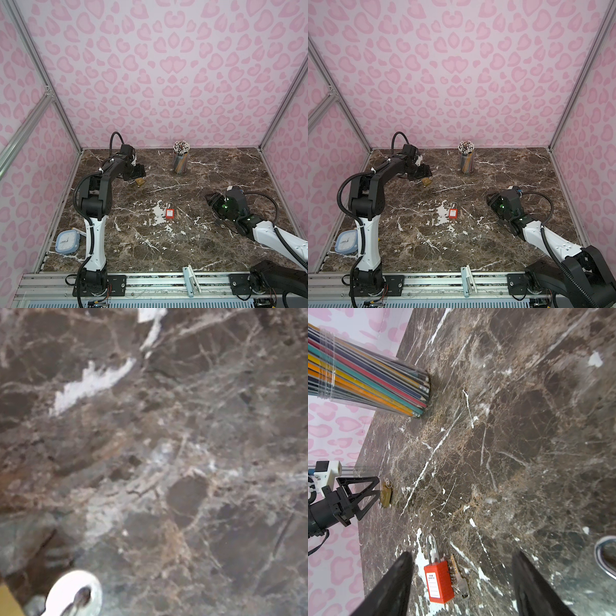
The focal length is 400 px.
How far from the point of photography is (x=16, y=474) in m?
0.109

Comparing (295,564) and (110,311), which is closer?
(110,311)

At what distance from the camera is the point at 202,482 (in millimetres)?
153

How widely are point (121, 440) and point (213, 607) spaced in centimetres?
7.3

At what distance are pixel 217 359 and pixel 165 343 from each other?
21 mm

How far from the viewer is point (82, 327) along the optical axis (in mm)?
112

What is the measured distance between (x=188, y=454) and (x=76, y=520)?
0.044 meters

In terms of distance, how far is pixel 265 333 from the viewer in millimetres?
156

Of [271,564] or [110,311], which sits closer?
[110,311]

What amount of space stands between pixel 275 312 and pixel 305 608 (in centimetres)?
11.0

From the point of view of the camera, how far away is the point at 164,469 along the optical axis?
0.465 ft

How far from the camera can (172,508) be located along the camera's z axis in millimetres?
147

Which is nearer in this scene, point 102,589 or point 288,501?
point 102,589

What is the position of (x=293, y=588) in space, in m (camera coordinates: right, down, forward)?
(0.048, 0.044, 0.195)

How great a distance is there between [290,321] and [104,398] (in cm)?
7.6

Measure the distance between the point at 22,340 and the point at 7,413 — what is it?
1.9cm

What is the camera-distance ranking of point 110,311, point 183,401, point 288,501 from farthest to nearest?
1. point 288,501
2. point 183,401
3. point 110,311

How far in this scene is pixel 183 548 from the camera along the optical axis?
0.154 metres

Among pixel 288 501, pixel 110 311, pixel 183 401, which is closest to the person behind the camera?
pixel 110 311

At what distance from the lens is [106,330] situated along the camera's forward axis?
0.385 feet

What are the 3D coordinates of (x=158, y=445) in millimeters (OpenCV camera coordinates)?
(0, -5, 138)

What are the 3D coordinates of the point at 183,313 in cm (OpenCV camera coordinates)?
(0.8, -4.3, 13.3)

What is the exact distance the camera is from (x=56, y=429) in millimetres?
114
